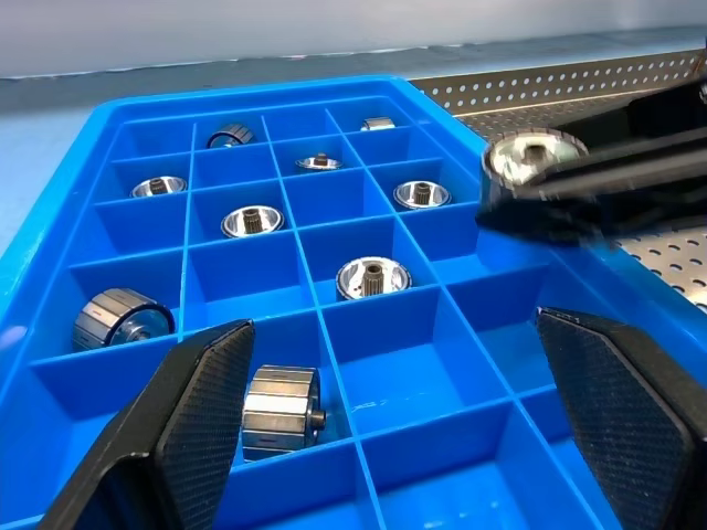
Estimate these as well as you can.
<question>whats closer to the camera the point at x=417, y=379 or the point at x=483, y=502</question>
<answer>Going with the point at x=483, y=502.</answer>
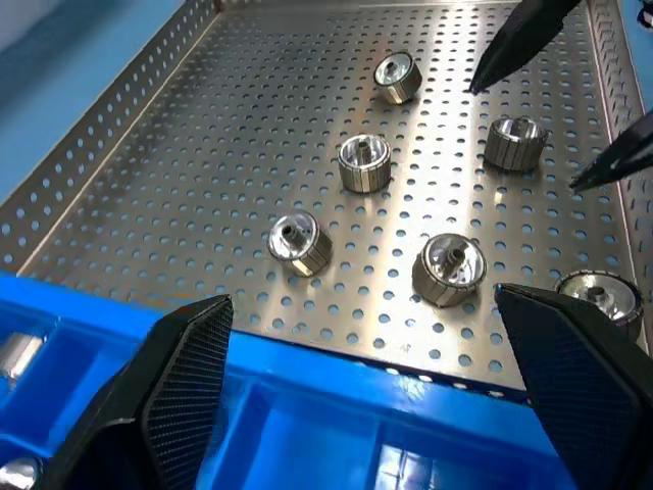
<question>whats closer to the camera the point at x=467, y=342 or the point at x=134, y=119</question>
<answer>Going with the point at x=467, y=342.</answer>
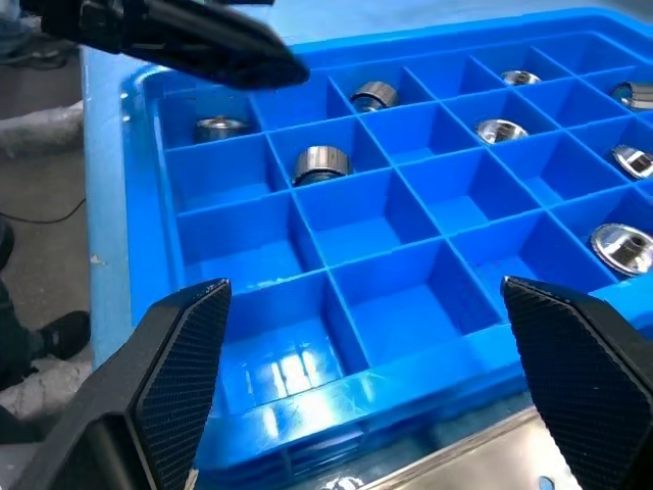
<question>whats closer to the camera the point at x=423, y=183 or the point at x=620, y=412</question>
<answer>Going with the point at x=620, y=412.</answer>
